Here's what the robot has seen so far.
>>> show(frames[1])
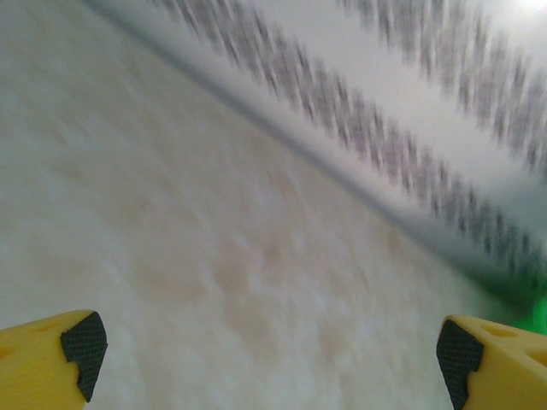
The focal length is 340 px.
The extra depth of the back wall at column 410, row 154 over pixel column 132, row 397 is 0.192 m.
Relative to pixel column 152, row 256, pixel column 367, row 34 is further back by 0.047 m.
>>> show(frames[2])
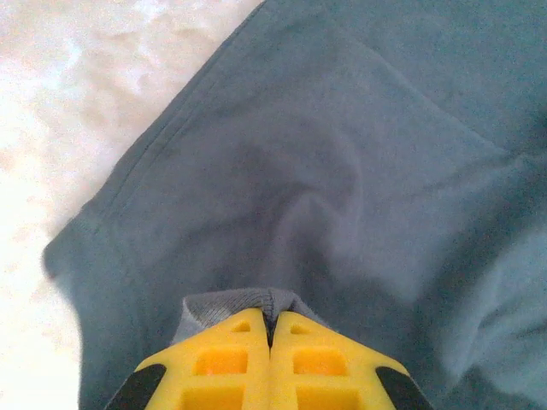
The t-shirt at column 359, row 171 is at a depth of 0.183 m.
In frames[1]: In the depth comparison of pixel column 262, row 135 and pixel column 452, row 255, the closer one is pixel column 262, row 135.
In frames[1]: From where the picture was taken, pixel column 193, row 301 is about 0.305 m away.
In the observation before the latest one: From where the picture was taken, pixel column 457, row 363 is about 0.085 m away.
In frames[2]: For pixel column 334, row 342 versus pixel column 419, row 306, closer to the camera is pixel column 334, row 342.
